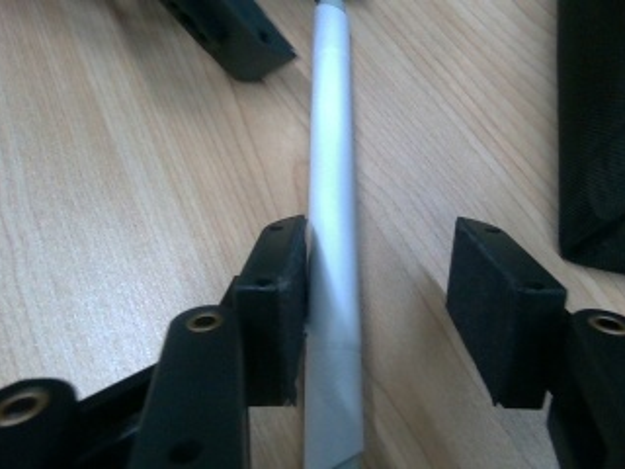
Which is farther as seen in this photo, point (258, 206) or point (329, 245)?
point (258, 206)

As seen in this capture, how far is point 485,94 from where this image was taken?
140mm

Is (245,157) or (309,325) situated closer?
(309,325)

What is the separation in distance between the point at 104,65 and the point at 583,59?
150 millimetres

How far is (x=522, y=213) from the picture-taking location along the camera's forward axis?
0.120 metres

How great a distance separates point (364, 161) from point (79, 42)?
10.8 centimetres

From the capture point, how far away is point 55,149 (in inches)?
5.15

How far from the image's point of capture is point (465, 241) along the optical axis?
84 millimetres

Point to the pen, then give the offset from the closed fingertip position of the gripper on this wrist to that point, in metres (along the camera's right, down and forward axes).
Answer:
(333, 176), offset (-0.010, -0.020, -0.011)

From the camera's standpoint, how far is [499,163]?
12.8cm

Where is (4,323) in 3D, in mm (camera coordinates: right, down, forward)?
(-76, 22, 109)

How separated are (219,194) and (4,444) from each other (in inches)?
3.24

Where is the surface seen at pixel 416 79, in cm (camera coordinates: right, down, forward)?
(3.6, -5.3, 14.3)

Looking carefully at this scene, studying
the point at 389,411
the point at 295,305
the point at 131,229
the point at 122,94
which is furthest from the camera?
the point at 122,94

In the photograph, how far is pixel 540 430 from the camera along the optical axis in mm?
96

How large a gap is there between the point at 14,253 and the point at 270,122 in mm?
79

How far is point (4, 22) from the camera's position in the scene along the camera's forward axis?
0.505ft

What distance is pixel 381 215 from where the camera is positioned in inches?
4.74
